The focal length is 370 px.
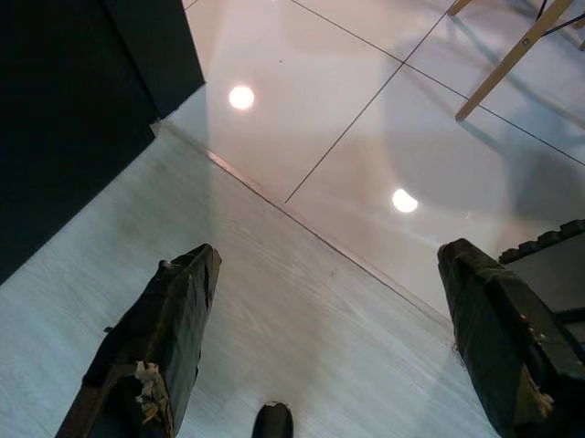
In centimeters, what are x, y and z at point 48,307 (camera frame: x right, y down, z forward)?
(-46.8, 17.7, 70.3)

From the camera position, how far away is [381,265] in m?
0.749

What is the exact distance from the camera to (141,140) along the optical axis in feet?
2.657

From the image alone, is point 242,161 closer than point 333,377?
No

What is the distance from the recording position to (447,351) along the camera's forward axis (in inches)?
27.37

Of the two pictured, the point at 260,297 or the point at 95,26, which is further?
the point at 260,297

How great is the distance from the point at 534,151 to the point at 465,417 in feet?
1.981

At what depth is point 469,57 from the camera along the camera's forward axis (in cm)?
95.1

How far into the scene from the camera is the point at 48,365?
0.669 m

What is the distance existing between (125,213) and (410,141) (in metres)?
0.654

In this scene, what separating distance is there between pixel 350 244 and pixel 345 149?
8.98 inches

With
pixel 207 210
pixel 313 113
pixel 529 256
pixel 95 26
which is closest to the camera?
pixel 95 26

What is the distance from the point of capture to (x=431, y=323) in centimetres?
71.0

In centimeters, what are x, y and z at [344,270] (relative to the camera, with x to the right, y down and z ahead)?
(9.9, 11.1, 74.3)

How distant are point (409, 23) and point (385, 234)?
615 mm

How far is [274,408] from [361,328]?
0.210m

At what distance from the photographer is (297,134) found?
2.828ft

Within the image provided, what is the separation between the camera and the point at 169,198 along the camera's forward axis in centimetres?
79.5

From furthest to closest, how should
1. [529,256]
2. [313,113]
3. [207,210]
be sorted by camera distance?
[313,113], [207,210], [529,256]

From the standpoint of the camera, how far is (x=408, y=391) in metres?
0.669

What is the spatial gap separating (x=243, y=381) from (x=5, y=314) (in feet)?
1.537

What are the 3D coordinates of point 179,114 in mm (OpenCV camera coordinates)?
(-271, -238, 874)

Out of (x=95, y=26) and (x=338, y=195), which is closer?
(x=95, y=26)
